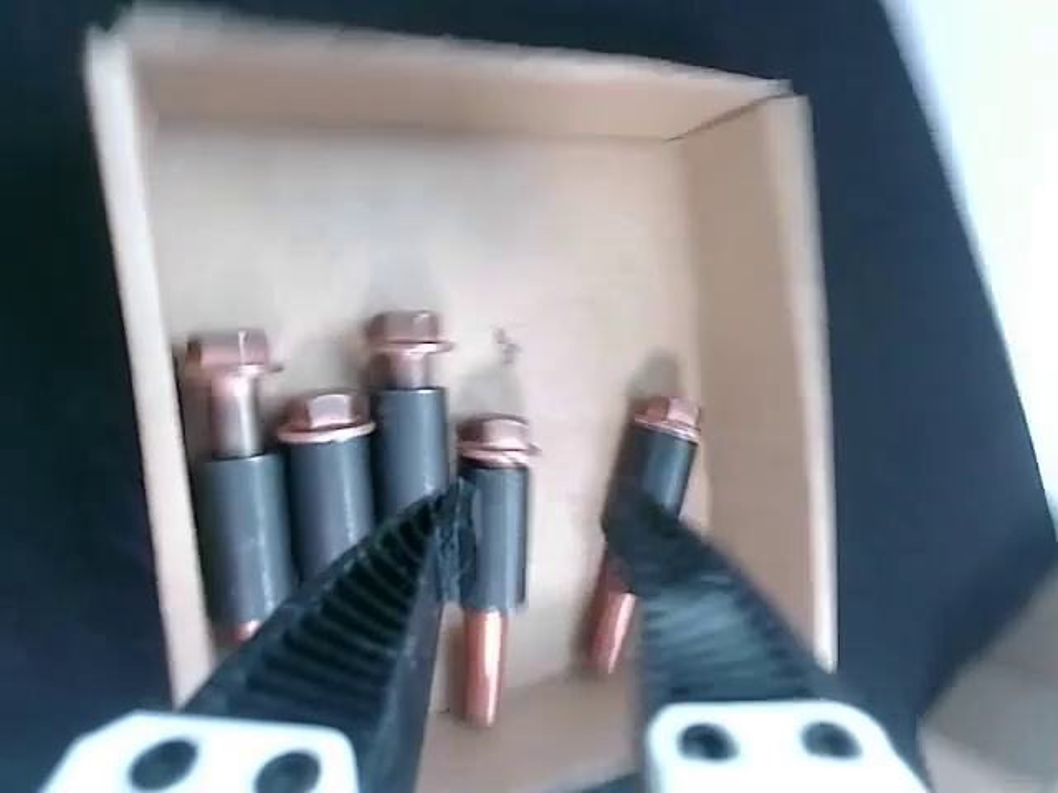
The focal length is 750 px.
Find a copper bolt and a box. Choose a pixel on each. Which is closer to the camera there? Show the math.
Copper bolt: pixel (405, 339), depth ~ 19.1 cm
Box: pixel (600, 213), depth ~ 23.2 cm
Depths: 19.1 < 23.2
Closer: copper bolt
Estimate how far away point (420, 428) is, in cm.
18.8
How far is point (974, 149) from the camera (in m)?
0.31
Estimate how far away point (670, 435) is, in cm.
23.4
